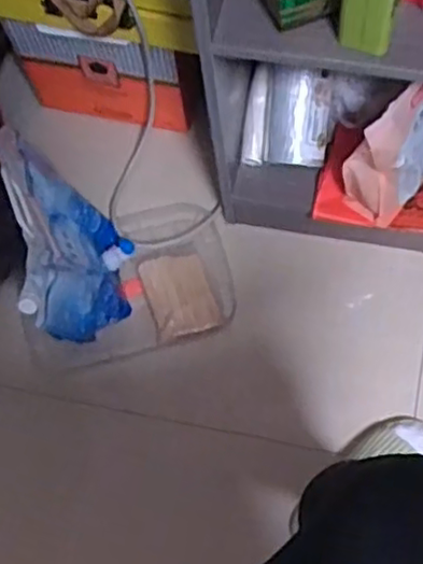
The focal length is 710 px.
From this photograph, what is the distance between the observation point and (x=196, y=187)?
1.30m

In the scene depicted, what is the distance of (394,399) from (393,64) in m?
0.50

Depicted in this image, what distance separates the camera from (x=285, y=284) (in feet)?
3.83

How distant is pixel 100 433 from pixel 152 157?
46.8 cm

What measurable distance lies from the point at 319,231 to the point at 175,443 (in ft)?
1.32

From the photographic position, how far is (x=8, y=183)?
915 mm

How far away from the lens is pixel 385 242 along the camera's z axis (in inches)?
43.91

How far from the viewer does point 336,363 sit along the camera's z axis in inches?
44.57

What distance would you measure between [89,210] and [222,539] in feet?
1.81

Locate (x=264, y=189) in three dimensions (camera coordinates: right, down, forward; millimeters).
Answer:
(82, -141, 1114)

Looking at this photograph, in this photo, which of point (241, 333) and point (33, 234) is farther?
point (241, 333)

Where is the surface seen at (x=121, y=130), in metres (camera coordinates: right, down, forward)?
(-0.163, -0.274, 1.340)

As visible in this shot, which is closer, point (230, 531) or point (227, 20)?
point (227, 20)

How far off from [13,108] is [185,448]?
681 mm

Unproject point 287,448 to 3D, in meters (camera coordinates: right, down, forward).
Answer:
(0.121, 0.265, 1.117)

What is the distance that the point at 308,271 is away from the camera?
46.21 inches

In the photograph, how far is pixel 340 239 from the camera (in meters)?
1.13

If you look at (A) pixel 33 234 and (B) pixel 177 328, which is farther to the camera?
(B) pixel 177 328

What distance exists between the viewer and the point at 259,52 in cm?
86.6

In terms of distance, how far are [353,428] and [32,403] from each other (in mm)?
502

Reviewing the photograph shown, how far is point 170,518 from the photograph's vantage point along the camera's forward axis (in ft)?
3.59
